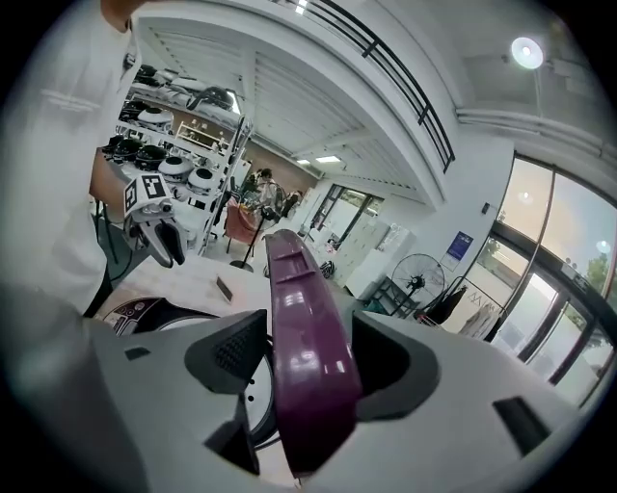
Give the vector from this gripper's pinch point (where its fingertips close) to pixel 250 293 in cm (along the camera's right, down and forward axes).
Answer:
(-26.7, 18.3, 52.9)

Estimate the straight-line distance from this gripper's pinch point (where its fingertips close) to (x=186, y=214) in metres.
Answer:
2.19

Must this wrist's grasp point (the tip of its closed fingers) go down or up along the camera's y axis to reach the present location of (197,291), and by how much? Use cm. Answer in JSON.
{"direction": "down", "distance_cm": 13.9}

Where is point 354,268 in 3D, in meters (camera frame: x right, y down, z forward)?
(1.019, 0.572, 3.177)

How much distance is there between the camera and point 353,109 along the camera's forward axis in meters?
1.29

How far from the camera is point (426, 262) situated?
2.25m

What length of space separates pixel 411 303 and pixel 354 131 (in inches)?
123.72

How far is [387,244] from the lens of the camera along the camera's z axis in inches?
108.94

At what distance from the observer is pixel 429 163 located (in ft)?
5.46

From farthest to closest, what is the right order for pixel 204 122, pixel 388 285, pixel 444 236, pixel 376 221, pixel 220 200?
pixel 204 122 > pixel 376 221 > pixel 388 285 > pixel 444 236 > pixel 220 200

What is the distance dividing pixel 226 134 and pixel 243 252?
16.843ft

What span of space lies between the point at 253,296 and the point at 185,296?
28.7 centimetres

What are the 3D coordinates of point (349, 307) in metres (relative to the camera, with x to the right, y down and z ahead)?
(0.715, 1.148, 2.406)

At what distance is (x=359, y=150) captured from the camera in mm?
2757

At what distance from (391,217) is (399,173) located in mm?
1032

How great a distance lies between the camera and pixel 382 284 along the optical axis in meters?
2.66

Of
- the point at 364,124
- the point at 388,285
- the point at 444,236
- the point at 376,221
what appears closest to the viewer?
the point at 364,124

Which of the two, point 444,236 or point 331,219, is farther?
point 331,219

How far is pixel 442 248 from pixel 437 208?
2.697ft

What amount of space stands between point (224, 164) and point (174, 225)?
4.137 ft

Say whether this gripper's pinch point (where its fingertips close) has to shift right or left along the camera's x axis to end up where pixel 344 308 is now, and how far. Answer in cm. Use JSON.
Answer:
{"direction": "right", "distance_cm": 61.6}

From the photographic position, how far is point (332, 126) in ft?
7.66

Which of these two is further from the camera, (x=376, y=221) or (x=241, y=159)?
(x=241, y=159)

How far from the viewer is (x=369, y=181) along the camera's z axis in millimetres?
4198

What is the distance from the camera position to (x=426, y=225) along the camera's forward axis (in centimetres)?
244.0

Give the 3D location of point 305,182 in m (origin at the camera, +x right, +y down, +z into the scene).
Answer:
(-0.149, -2.362, 5.465)

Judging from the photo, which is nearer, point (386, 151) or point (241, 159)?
point (386, 151)
